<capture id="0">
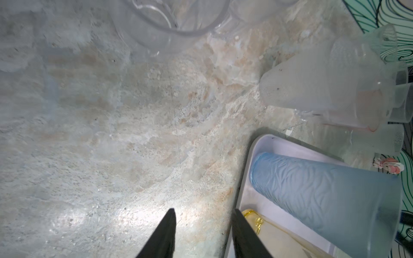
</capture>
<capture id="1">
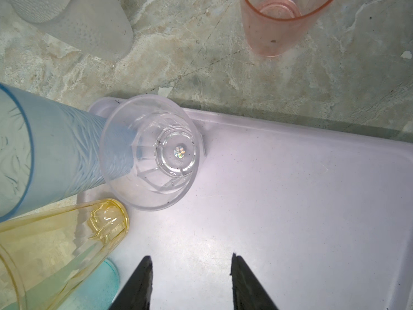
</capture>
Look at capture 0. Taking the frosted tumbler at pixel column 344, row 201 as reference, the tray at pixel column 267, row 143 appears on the left side in the photo.
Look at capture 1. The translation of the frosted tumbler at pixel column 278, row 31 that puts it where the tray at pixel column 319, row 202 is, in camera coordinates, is 2.7 inches to the right, 5.3 inches down and 2.2 inches forward.
